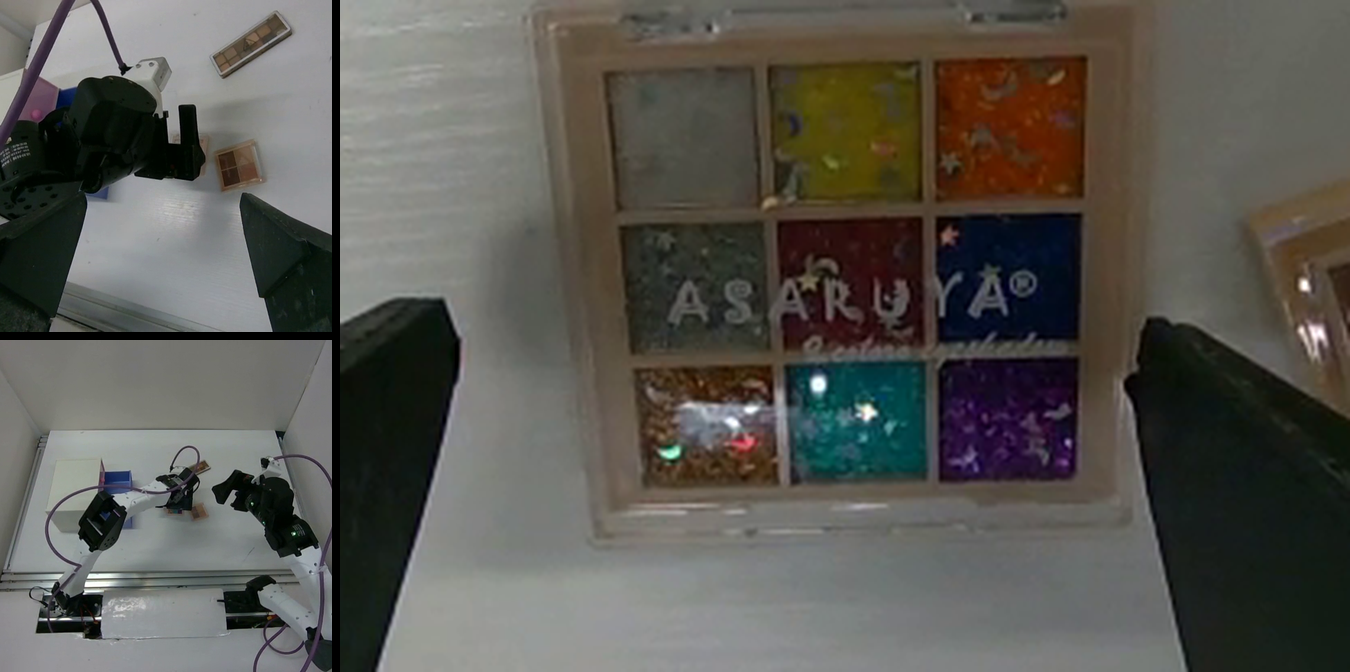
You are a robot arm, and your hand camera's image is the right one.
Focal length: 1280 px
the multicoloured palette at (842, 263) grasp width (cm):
7.1
